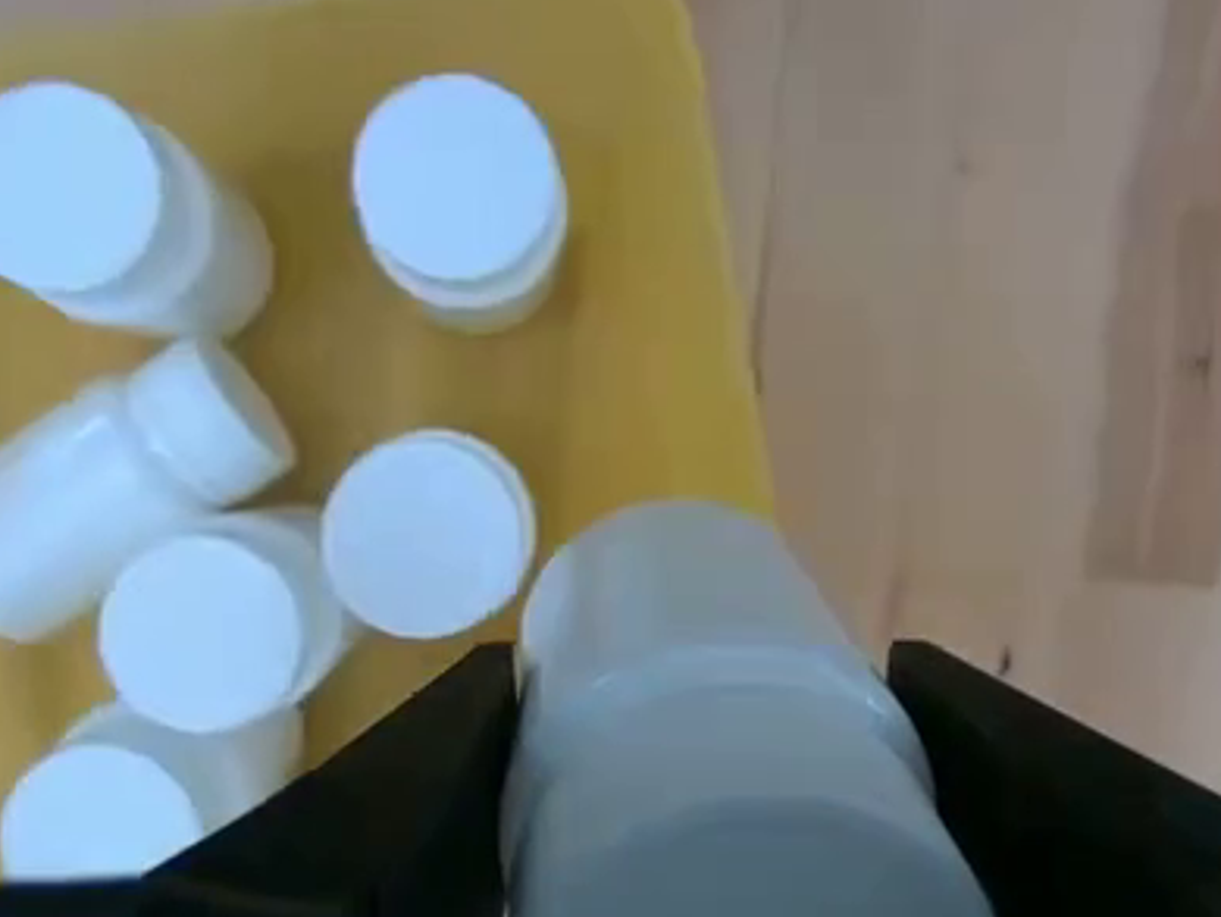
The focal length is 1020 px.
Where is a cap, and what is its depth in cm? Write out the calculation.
Position in the image: (433, 505)
Opposite edges: (324, 533), (533, 533)
Size in pixels = 533 - 324 = 209 px
Actual size ~ 3.7 cm
Distance from the camera = focal length * actual size / size in pixels = 1020 * 3.7 / 209 = 18.1 cm
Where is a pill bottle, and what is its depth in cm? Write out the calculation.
Position in the image: (461, 192)
Opposite edges: (364, 235), (557, 171)
Size in pixels = sqrt((557 - 364)**2 + (235 - 171)**2) = 203 px
Actual size ~ 3.6 cm
Distance from the camera = focal length * actual size / size in pixels = 1020 * 3.6 / 203 = 18.1 cm
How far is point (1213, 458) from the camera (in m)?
0.270
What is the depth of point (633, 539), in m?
0.120
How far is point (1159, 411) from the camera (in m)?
0.268
